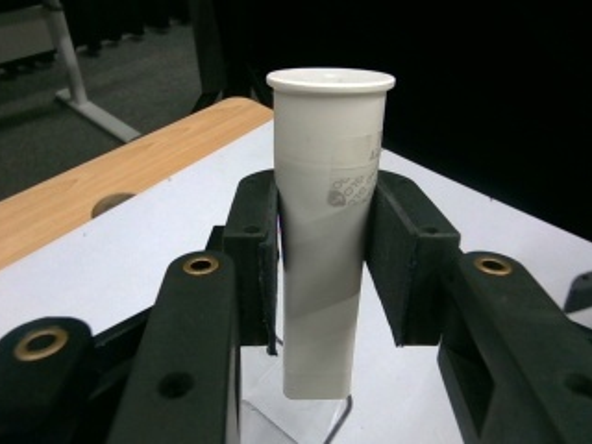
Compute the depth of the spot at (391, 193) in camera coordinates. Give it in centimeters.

9.7 centimeters

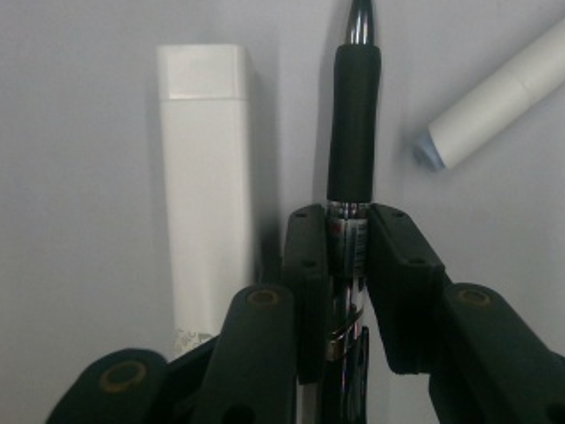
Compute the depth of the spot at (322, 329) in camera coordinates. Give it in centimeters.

6.7 centimeters

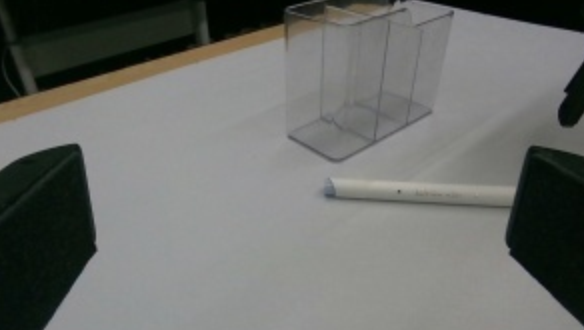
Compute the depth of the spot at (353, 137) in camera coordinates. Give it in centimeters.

32.7 centimeters

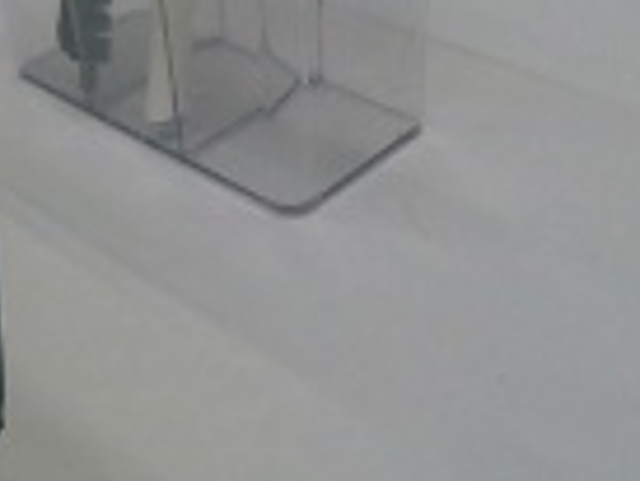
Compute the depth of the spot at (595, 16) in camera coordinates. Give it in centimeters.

35.4 centimeters

